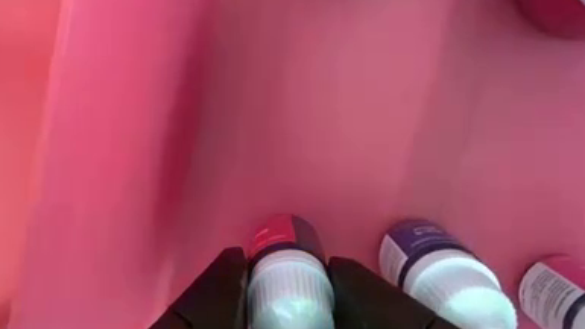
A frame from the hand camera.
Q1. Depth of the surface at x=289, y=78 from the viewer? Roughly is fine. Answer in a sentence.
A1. From the lens, the surface at x=289, y=78 is about 5 inches away.

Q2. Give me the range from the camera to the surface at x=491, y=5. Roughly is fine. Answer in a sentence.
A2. Seen from the camera, the surface at x=491, y=5 lies at a depth of 5 inches.

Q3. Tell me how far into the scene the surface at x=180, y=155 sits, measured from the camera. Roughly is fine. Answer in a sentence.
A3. The distance between the camera and the surface at x=180, y=155 comes out to 5 inches.

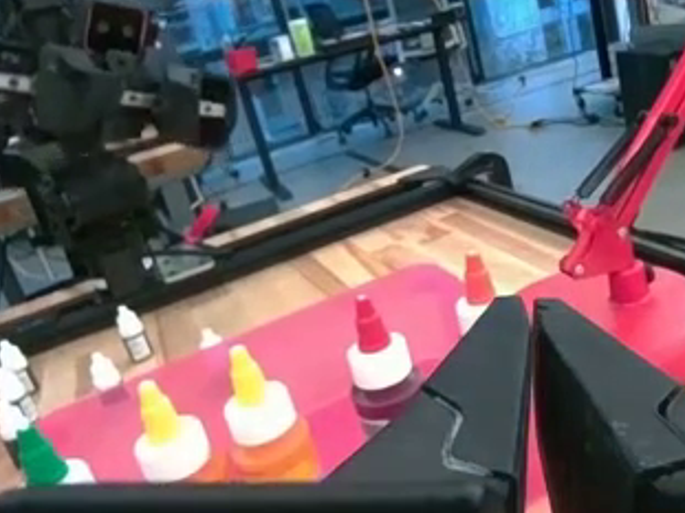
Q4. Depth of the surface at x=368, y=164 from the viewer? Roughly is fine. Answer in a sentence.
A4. From the lens, the surface at x=368, y=164 is about 154 inches away.

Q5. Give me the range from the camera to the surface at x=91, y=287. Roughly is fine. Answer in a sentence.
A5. Seen from the camera, the surface at x=91, y=287 lies at a depth of 31 inches.

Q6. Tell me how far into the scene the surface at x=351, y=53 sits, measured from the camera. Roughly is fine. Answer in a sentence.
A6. The distance between the camera and the surface at x=351, y=53 comes out to 163 inches.

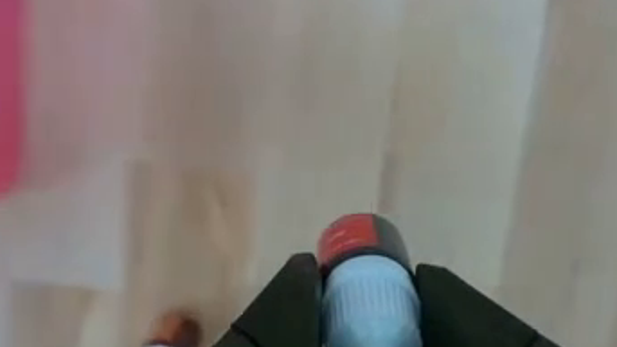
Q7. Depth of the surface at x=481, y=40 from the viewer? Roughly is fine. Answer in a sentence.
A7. From the lens, the surface at x=481, y=40 is about 8 inches away.

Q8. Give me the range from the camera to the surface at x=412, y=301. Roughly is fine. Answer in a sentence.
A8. Seen from the camera, the surface at x=412, y=301 lies at a depth of 4 inches.

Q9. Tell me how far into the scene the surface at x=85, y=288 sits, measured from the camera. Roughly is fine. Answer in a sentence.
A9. The distance between the camera and the surface at x=85, y=288 comes out to 8 inches.

